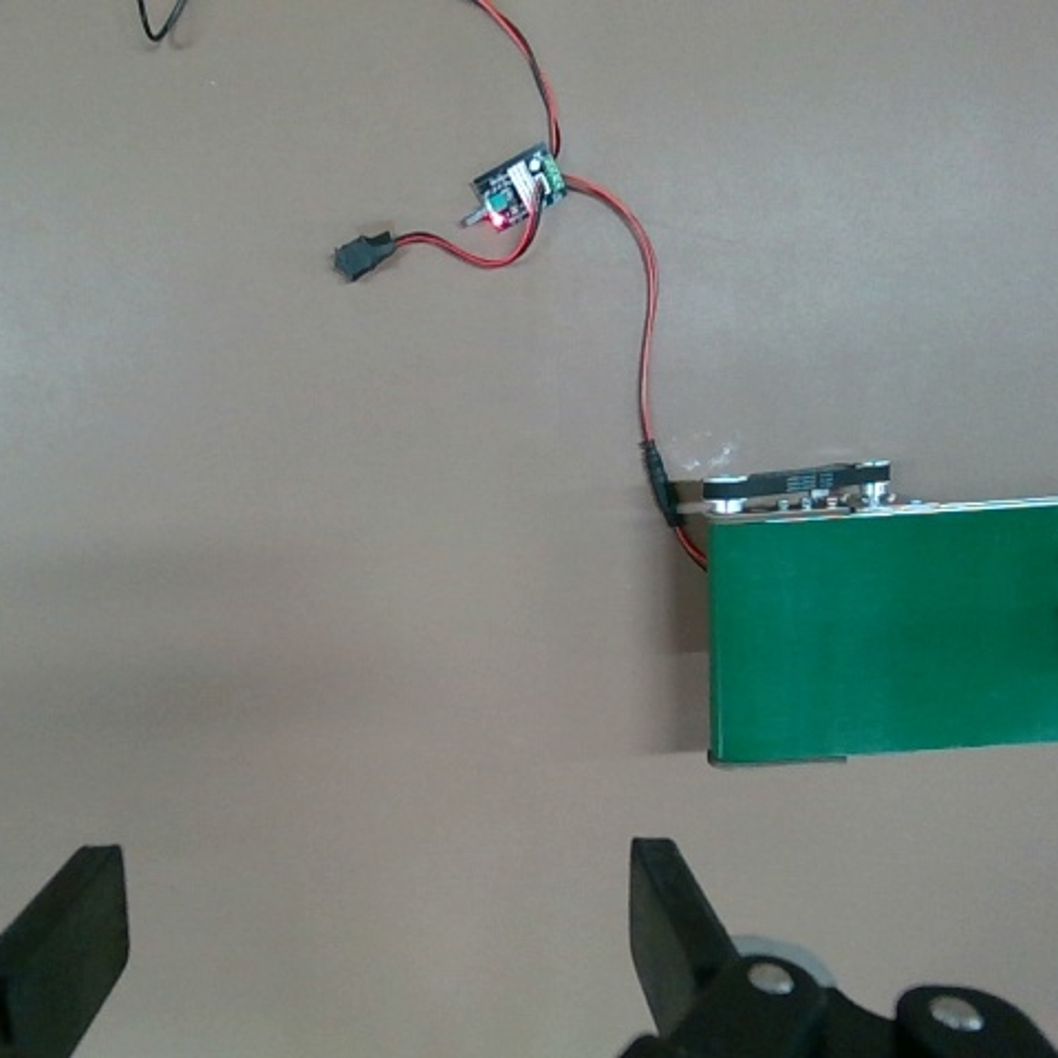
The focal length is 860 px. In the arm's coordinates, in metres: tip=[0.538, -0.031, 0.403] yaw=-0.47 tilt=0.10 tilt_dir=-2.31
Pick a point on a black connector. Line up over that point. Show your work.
Black connector: pixel (353, 258)
Where the gripper would land: (437, 518)
Error right in the image: about -0.049 m
Error up in the image: about 0.166 m
Image right, in the arm's axes = (cos(yaw), sin(yaw)) = (cos(-0.47), sin(-0.47)) = (0.892, -0.453)
Image up, in the arm's axes = (-sin(yaw), cos(yaw)) = (0.453, 0.892)
Move = error right * image right + error up * image up = -0.049 * (0.892, -0.453) + 0.166 * (0.453, 0.892) = (0.031, 0.170) m
New position = tip + move = (0.538, -0.031) + (0.031, 0.170) = (0.569, 0.139) m
Distance to move = sqrt(0.031^2 + 0.170^2) = 0.173 m
Already lined up (within 0.02 m)? 0.173 >= 0.02, so no
